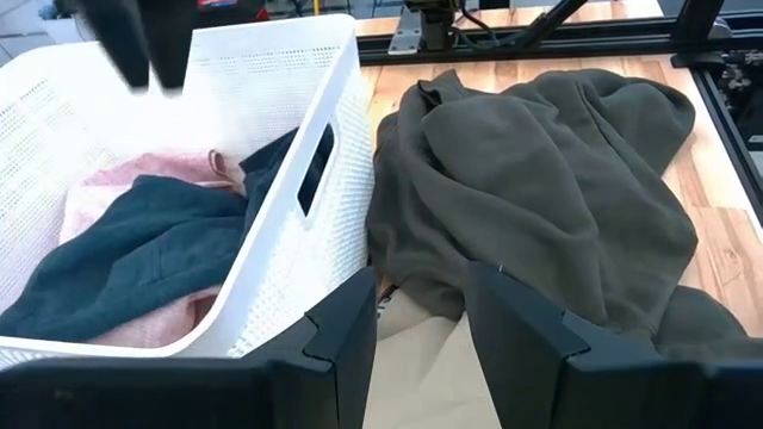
How deep is the beige-tan garment near x=427, y=392 relative to the fingertips, in the gripper's pointing direction? Round it. Don't use digits.
Answer:
Eleven centimetres.
how much left or right till im lined up with the navy garment near x=155, y=252
Round it. Don't use digits.
Answer:
Left by twenty centimetres.
From the fingertips, how far forward (along the gripper axis) is the big dark olive-grey cloth garment near x=520, y=186? Round it. Don't use digits.
Answer:
Twenty-one centimetres.
Sideways and up-down adjustment to point the claw at the beige-tan garment near x=427, y=392? Round it. Don't use digits.
Answer:
Right by two centimetres / down by fourteen centimetres.
How far left or right should I steer the arm to line up with the big dark olive-grey cloth garment near x=520, y=186? Round it. Don't use digits.
Answer:
Right by ten centimetres.
Does the TCP fall short of the navy garment near x=155, y=252 after 11 centimetres along its heading?
Answer:
Yes.
